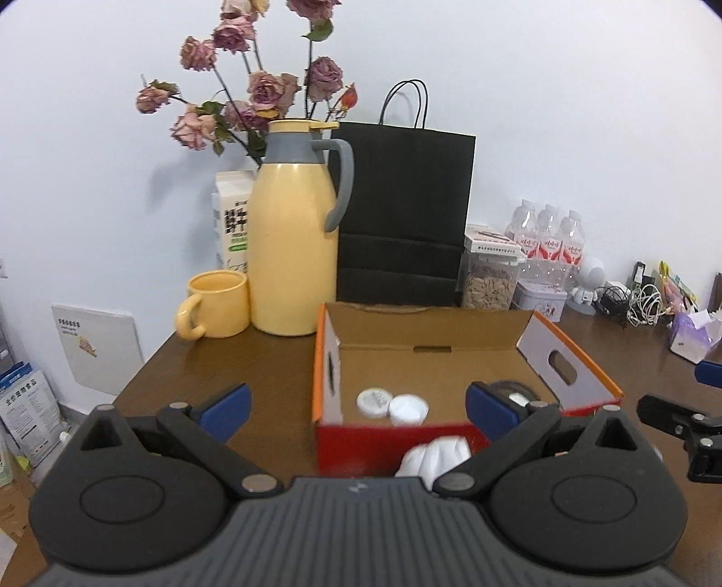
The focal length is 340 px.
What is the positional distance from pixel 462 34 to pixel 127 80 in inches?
31.44

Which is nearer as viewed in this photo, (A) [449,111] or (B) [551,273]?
(A) [449,111]

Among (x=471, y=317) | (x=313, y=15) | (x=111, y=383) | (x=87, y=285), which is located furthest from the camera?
(x=111, y=383)

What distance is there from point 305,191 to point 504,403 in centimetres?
39.4

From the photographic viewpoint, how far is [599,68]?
504mm

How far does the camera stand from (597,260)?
25.52 inches

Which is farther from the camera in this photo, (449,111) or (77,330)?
(77,330)

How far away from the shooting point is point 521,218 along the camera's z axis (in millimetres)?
656

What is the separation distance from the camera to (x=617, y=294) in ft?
2.127

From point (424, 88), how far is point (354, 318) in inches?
19.05

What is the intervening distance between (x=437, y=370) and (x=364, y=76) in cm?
57.0

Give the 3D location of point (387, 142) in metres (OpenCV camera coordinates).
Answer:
(0.048, -0.276, 0.537)

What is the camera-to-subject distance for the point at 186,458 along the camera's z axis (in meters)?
0.073

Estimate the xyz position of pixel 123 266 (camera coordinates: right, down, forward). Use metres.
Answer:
(-0.641, -0.095, 0.750)

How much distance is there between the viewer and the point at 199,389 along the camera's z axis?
36.8cm

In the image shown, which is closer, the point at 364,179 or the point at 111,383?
the point at 364,179

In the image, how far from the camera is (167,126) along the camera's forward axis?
2.005 ft

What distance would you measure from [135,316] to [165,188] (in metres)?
0.383

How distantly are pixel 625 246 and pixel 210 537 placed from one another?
0.984 meters

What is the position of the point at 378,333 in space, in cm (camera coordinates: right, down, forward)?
(2.7, 4.5, 47.6)

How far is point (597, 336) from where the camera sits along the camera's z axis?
57.1 centimetres

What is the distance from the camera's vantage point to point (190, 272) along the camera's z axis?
75.0 cm

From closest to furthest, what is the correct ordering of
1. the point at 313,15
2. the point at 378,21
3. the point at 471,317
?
1. the point at 313,15
2. the point at 471,317
3. the point at 378,21
